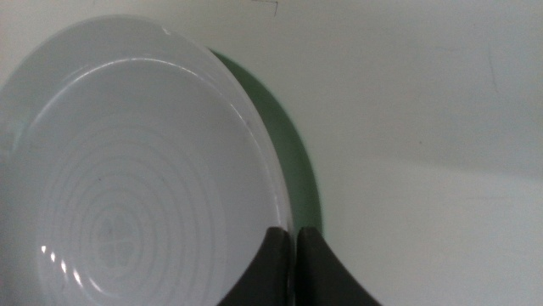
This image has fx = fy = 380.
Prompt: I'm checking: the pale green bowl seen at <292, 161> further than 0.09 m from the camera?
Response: yes

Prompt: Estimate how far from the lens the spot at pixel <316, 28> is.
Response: approx. 0.185 m

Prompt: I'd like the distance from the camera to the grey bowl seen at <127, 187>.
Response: approx. 0.178 m

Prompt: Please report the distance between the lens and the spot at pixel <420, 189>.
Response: approx. 0.162 m

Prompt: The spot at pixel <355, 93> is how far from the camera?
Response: approx. 0.175 m

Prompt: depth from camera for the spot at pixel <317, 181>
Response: approx. 0.177 m

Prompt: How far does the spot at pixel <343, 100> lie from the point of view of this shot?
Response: approx. 0.177 m

